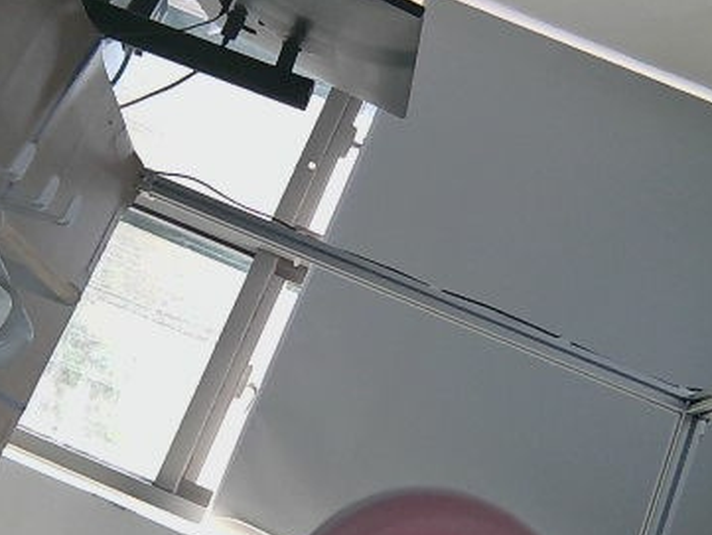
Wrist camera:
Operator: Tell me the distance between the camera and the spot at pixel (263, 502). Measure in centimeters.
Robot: 241 cm.
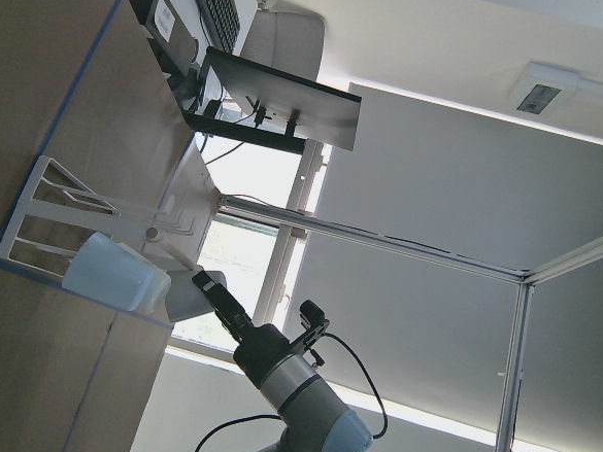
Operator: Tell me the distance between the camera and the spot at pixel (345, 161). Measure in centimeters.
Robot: 269 cm.
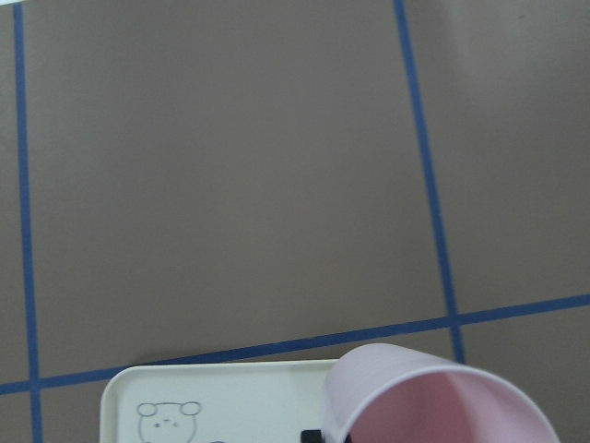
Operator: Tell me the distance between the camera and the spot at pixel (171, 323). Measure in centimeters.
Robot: 41 cm.
